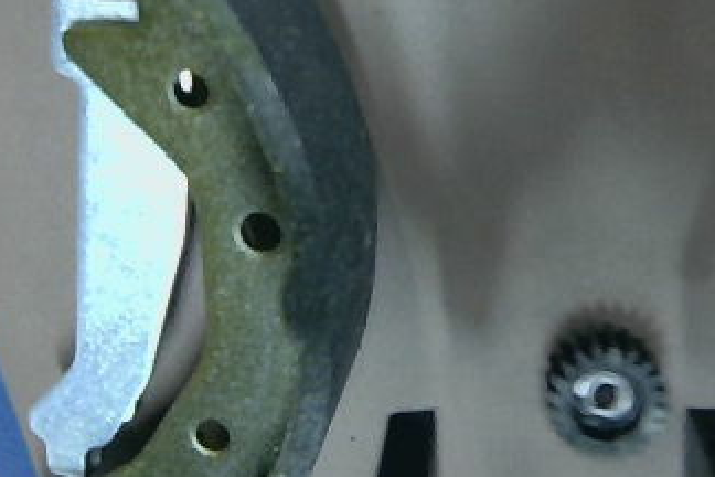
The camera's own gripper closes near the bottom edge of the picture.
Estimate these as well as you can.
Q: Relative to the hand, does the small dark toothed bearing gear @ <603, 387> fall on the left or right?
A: Right, no doubt.
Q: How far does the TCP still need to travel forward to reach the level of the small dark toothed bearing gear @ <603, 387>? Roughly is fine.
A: Roughly 3 cm.
